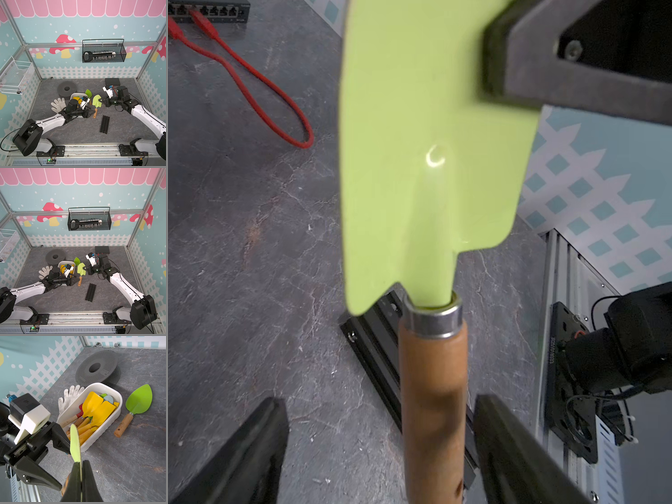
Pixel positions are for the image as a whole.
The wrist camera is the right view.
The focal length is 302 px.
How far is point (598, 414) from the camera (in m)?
0.38
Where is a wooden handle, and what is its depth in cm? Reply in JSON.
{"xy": [433, 404], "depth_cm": 8.9}
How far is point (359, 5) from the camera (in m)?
0.05
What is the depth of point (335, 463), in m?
0.21
